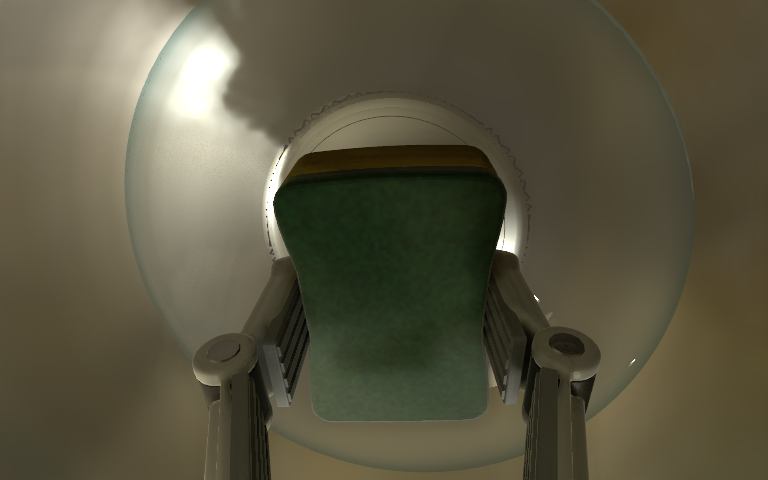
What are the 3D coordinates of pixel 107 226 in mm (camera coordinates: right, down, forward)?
(-107, -5, 158)

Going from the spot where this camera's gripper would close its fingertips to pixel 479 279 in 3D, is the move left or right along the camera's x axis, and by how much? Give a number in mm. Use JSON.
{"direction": "right", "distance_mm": 24}

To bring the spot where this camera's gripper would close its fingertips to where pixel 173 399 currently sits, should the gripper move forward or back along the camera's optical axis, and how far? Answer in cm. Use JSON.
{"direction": "forward", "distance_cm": 4.0}

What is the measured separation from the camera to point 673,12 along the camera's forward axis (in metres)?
0.100

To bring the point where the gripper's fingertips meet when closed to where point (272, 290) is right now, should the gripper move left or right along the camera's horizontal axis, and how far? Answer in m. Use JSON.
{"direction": "left", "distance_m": 0.037}

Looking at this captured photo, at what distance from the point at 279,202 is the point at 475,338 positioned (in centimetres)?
7.3

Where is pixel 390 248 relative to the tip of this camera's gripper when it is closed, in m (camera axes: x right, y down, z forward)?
(-0.002, -0.018, -0.018)

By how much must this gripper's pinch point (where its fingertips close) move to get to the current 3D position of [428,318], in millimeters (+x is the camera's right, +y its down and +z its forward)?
(10, 4, -7)

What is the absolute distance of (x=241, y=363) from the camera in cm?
9.6

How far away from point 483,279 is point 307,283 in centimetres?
5.2

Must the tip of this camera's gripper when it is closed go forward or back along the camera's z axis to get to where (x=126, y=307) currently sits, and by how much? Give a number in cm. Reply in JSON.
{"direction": "forward", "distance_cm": 3.3}

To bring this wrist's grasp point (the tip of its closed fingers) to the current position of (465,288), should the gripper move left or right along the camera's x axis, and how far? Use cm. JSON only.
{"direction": "right", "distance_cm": 2.1}

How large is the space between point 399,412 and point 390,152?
0.092 metres

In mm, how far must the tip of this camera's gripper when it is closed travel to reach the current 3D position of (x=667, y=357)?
94

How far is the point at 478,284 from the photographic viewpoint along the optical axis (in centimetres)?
12.0

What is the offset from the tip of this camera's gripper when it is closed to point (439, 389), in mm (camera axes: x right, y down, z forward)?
(16, 31, 7)

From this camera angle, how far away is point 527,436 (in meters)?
0.094

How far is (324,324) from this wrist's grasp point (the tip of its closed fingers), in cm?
2.4

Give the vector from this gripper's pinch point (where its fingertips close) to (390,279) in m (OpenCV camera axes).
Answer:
(-0.002, -0.009, -0.013)

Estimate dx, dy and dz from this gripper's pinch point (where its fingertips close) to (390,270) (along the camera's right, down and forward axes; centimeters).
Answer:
(-0.2, -1.2, -1.5)
